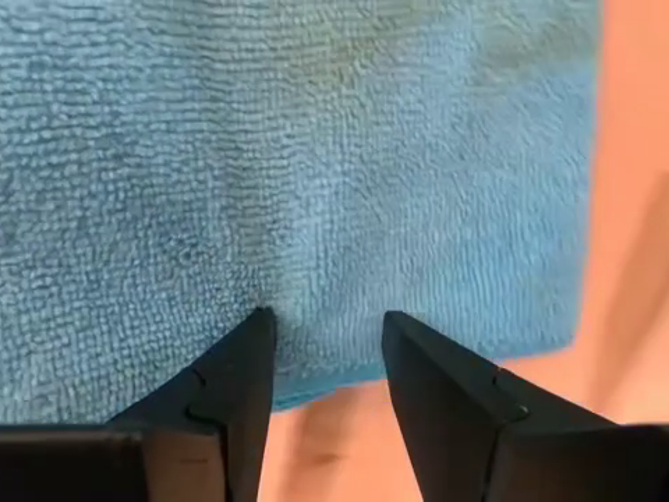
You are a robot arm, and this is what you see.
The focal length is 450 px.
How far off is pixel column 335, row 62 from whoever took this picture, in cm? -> About 9.7cm.
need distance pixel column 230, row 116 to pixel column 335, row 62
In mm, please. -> 26mm or so.
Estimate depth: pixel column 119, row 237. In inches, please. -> That's 3.5in.
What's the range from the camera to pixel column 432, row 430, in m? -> 0.080m.
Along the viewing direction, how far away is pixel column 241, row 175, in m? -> Somewhere near 0.096m.
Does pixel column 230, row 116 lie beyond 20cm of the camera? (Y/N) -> N
